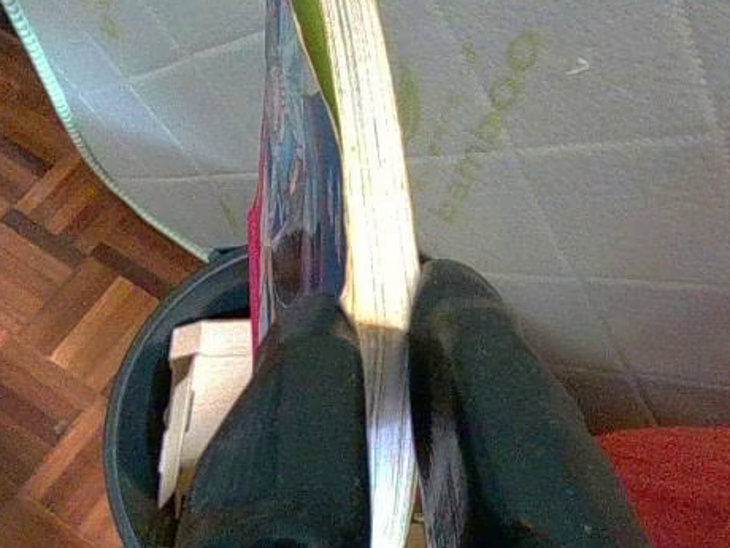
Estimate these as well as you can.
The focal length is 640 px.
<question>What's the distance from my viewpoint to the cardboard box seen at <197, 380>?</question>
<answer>0.48 m.</answer>
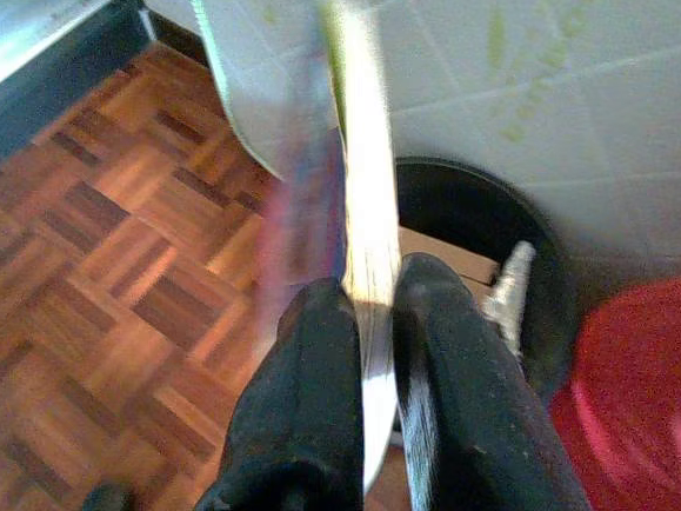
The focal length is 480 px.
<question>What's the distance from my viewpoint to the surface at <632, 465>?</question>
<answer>0.37 m.</answer>
